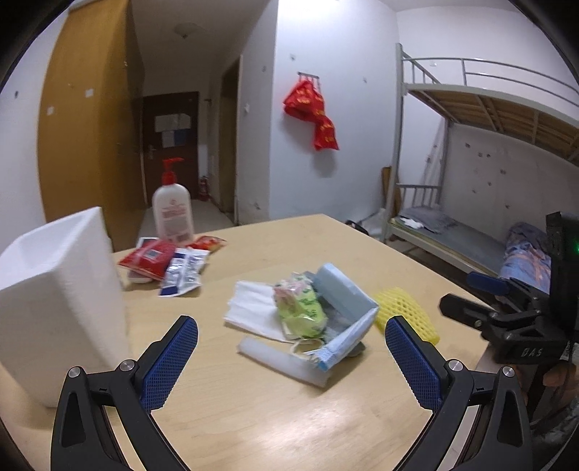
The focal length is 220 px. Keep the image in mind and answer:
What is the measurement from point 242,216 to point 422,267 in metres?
2.123

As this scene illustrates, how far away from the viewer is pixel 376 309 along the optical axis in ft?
0.724

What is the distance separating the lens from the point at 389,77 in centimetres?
171.7

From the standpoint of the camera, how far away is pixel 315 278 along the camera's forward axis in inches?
11.26

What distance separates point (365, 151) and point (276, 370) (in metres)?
2.244

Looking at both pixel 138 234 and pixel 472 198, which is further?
pixel 138 234

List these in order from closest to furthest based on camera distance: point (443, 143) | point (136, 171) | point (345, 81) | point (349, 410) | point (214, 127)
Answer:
1. point (349, 410)
2. point (345, 81)
3. point (443, 143)
4. point (136, 171)
5. point (214, 127)

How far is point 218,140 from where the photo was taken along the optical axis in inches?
106.23

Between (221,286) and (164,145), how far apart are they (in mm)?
3954

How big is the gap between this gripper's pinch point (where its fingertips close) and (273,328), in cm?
15.6

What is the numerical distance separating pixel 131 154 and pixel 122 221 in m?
1.198

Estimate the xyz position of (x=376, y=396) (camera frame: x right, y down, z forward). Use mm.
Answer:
(89, 151, 185)

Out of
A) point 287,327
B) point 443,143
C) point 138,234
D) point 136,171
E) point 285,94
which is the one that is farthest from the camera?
point 136,171

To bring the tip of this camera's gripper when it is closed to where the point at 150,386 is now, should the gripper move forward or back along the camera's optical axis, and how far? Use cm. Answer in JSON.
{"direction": "back", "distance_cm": 7.2}

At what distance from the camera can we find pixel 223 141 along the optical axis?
2.607 meters

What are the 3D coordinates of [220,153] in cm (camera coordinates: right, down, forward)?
(-96.6, -134.8, 273.6)

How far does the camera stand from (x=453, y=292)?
1.131 ft

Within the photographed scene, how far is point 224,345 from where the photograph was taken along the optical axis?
0.802ft

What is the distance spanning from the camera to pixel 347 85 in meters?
1.567

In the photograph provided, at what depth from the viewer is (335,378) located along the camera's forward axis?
8.29 inches

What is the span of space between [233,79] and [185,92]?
5.502 feet

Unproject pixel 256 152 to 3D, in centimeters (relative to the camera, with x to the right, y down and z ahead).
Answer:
(-29.7, -85.5, 175.9)

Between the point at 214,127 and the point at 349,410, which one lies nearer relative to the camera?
the point at 349,410

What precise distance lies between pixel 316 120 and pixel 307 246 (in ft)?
4.772

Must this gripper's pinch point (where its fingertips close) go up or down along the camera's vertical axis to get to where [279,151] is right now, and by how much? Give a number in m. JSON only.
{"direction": "up", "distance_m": 0.805}

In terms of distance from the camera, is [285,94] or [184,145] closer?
[285,94]

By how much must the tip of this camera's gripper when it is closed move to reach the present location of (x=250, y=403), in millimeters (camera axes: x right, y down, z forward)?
(-39, 113, 50)
